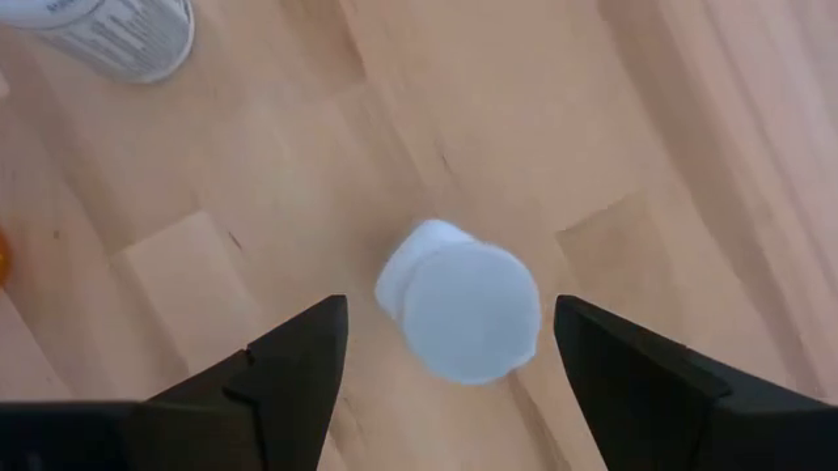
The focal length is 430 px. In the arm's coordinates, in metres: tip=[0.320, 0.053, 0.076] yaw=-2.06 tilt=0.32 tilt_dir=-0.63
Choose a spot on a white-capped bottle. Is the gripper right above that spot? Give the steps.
White-capped bottle: pixel (457, 312)
Where the gripper would land: (457, 309)
Offset right in the picture ~ 0.000 m
Offset up in the picture ~ 0.000 m
Picture right, in the arm's axes = (cos(yaw), sin(yaw)) = (cos(-2.06), sin(-2.06)) = (-0.470, -0.883)
Picture up, in the arm's axes = (-sin(yaw), cos(yaw)) = (0.883, -0.470)
Move = offset right * picture right + offset up * picture up = 0.000 * (-0.470, -0.883) + 0.000 * (0.883, -0.470) = (0.000, 0.000) m
New position = tip + move = (0.320, 0.053) + (0.000, 0.000) = (0.320, 0.053) m
Length of the move = sqrt(0.000**2 + 0.000**2) = 0.000 m
Lined up (within 0.02 m)? 0.000 < 0.02, so yes
